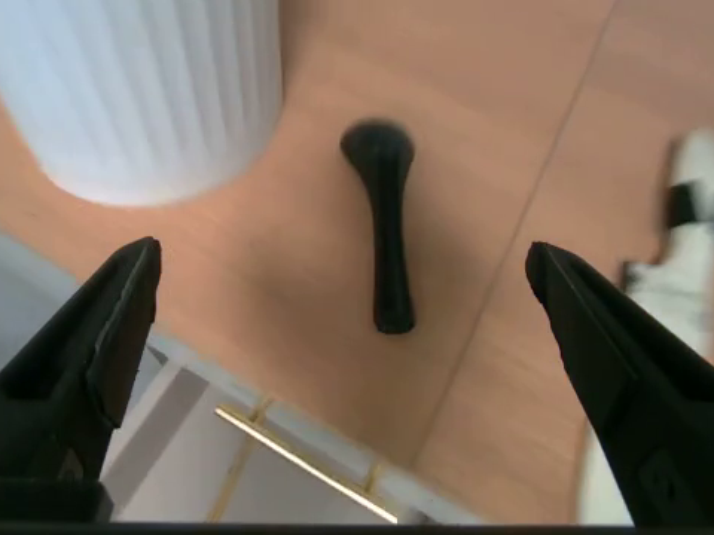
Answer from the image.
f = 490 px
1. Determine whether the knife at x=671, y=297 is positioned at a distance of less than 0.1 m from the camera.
No.
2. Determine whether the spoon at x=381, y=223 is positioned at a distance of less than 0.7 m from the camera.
Yes.
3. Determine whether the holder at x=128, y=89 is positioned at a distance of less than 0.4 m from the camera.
Yes.
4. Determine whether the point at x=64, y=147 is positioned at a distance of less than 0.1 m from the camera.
No.
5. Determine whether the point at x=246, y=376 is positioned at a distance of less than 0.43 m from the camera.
Yes.
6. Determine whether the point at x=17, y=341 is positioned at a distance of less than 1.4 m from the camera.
Yes.
